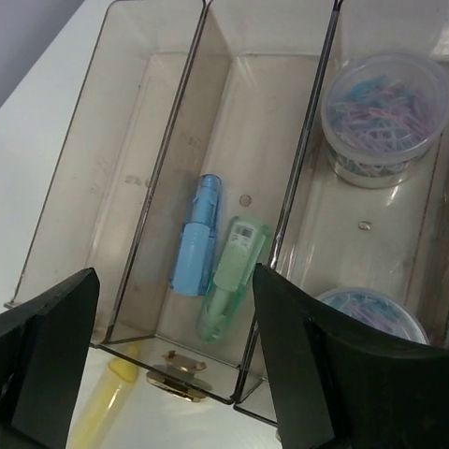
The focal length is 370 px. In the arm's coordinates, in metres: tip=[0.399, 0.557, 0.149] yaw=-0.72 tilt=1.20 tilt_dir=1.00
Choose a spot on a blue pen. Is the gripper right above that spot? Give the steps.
Blue pen: at (189, 281)
Spot straight below the gripper: (236, 298)
Error right in the image ≈ -0.030 m
Error up in the image ≈ 0.012 m
Image right, in the arm's axes = (cos(yaw), sin(yaw)) = (cos(-0.72), sin(-0.72)) = (0.752, -0.659)
Image up, in the arm's axes = (-sin(yaw), cos(yaw)) = (0.659, 0.752)
Move = error right × image right + error up × image up = -0.030 × (0.752, -0.659) + 0.012 × (0.659, 0.752) = (-0.015, 0.029) m
Target = tip + move = (0.399, 0.557) + (-0.015, 0.029) = (0.384, 0.586) m
Distance to move = √((-0.015)² + 0.029²) = 0.033 m
Lined up (within 0.02 m)? 0.033 ≥ 0.02, so no
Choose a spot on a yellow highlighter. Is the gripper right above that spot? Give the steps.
Yellow highlighter: at (91, 427)
Spot straight below the gripper: (236, 298)
Error right in the image ≈ -0.111 m
Error up in the image ≈ -0.084 m
Image right, in the arm's axes = (cos(yaw), sin(yaw)) = (cos(-0.72), sin(-0.72)) = (0.752, -0.659)
Image up, in the arm's axes = (-sin(yaw), cos(yaw)) = (0.659, 0.752)
Move = error right × image right + error up × image up = -0.111 × (0.752, -0.659) + (-0.084) × (0.659, 0.752) = (-0.139, 0.010) m
Target = tip + move = (0.399, 0.557) + (-0.139, 0.010) = (0.260, 0.567) m
Distance to move = √((-0.139)² + 0.010²) = 0.139 m
Lined up (within 0.02 m)? 0.139 ≥ 0.02, so no
